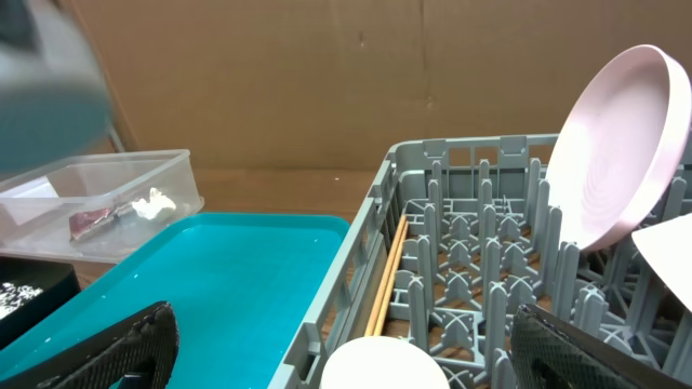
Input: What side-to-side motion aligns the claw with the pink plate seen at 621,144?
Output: 24 cm right, approximately.
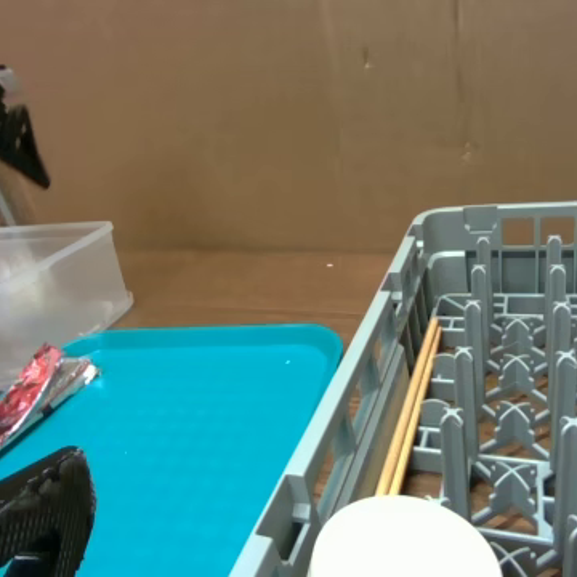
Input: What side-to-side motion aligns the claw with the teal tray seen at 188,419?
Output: 12 cm left, approximately.
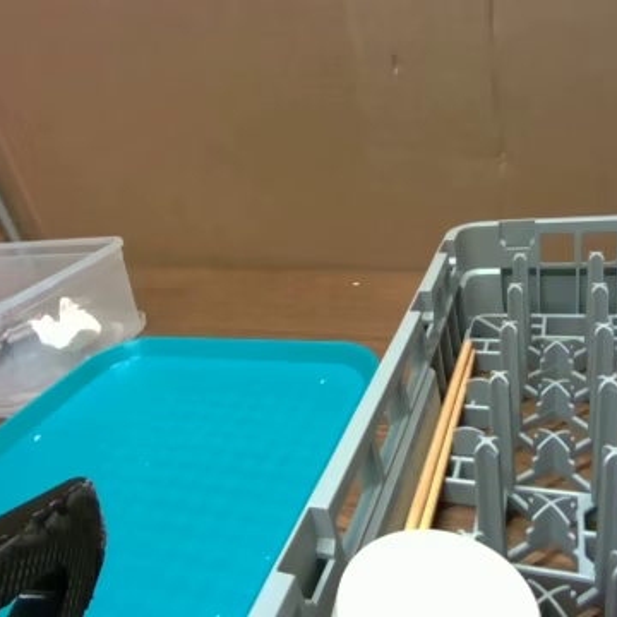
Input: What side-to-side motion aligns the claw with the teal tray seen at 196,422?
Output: 14 cm left, approximately.
